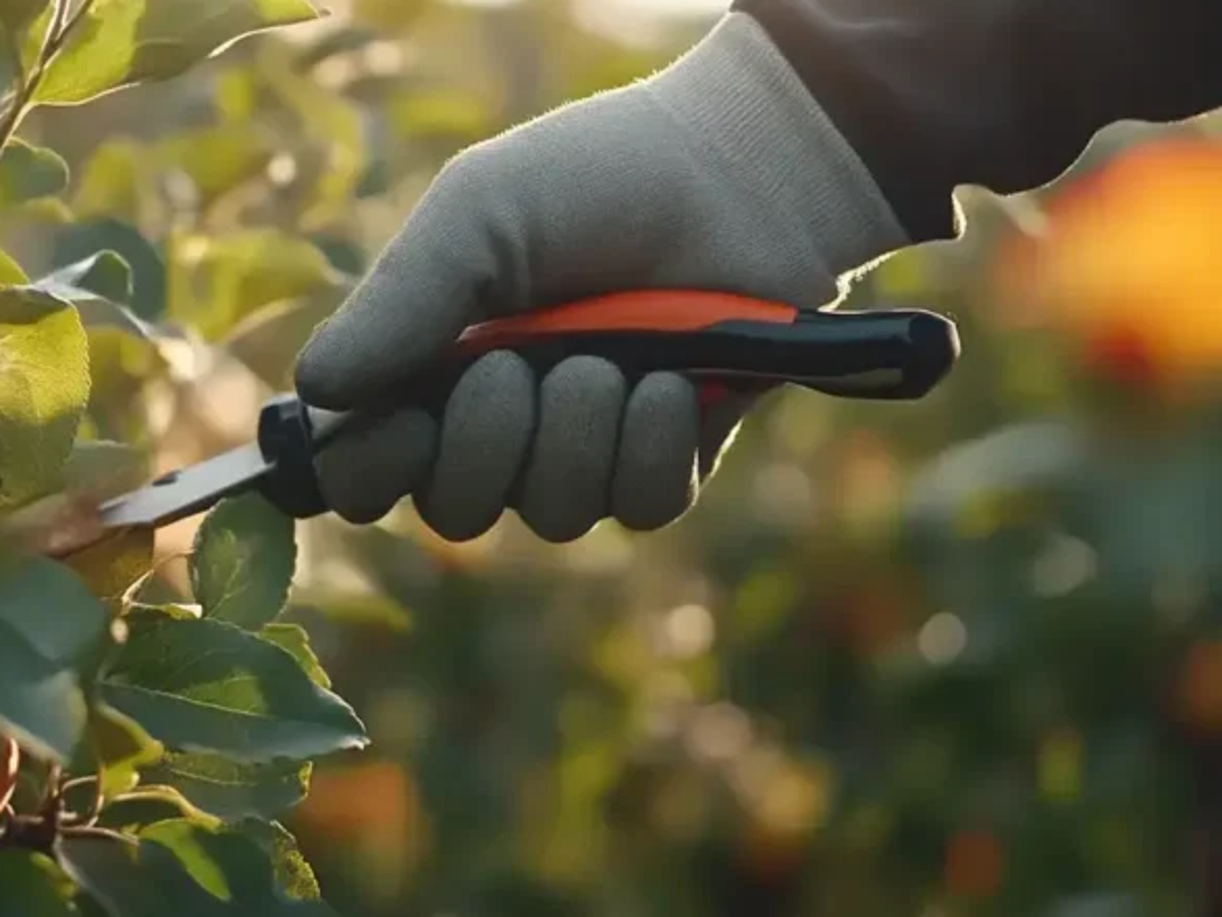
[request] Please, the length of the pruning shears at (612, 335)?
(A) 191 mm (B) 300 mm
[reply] A
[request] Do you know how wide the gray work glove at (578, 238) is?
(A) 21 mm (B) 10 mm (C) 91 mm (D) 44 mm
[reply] C
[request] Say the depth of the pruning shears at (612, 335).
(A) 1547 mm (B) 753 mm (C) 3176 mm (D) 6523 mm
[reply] B
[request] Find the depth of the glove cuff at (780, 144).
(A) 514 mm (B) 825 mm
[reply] B
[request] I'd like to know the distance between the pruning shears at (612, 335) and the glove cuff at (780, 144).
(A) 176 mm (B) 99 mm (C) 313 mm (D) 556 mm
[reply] B
